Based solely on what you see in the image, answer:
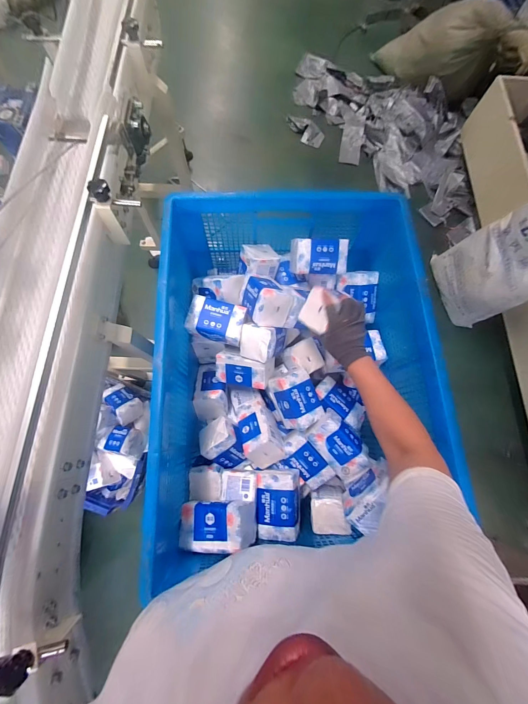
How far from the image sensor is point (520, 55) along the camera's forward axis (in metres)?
1.671

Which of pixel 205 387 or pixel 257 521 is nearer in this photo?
pixel 257 521

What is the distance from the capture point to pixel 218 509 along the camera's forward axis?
58.1cm

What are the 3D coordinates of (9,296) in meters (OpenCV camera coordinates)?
(-0.506, -0.110, 0.556)

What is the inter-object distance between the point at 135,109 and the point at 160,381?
712mm

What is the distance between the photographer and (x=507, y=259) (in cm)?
130.3

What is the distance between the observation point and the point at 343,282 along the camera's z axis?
77.2 cm

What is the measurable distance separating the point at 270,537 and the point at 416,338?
561mm

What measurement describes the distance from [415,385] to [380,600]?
0.488 meters

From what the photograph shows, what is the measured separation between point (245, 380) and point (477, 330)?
1.650 m

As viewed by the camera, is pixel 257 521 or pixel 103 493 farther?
pixel 103 493

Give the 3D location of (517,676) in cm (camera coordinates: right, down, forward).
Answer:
(15.6, 20.1, 17.3)

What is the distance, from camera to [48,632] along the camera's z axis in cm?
44.4

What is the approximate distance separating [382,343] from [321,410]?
0.794 feet

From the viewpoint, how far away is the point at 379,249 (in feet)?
2.511

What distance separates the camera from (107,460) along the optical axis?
3.515ft

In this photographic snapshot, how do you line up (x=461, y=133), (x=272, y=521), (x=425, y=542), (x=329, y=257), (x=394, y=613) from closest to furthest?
(x=394, y=613)
(x=425, y=542)
(x=272, y=521)
(x=329, y=257)
(x=461, y=133)

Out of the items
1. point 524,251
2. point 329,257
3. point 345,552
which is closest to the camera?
point 345,552

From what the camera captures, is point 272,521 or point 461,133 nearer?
point 272,521

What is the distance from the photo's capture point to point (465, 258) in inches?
61.22

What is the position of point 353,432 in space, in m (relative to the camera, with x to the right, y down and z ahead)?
(0.224, 0.202, 0.700)

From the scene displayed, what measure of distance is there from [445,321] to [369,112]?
1607 millimetres

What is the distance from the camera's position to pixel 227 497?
66.9 cm
